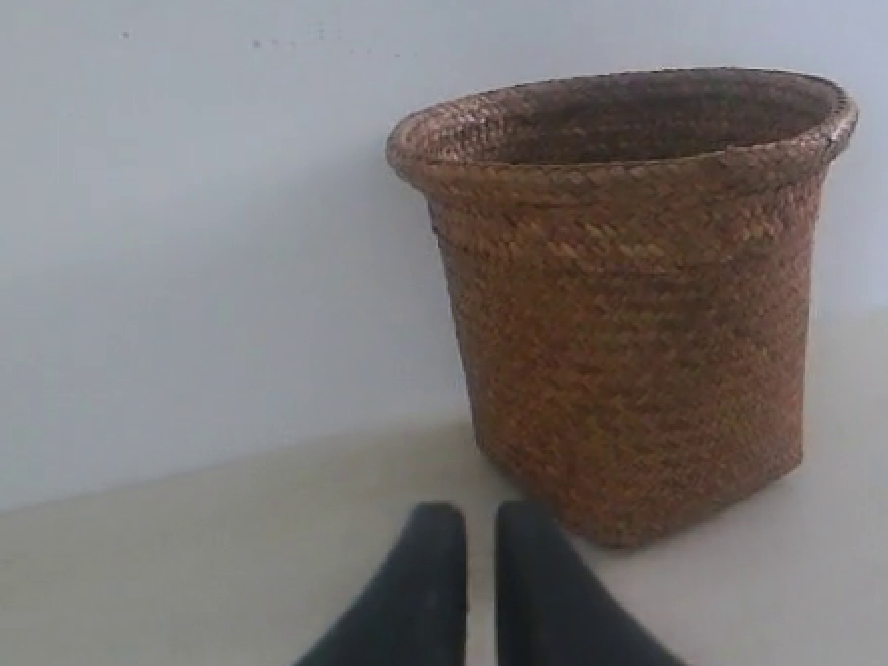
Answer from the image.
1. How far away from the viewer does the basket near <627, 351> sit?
48.1 centimeters.
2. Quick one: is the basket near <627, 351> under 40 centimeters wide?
Yes.
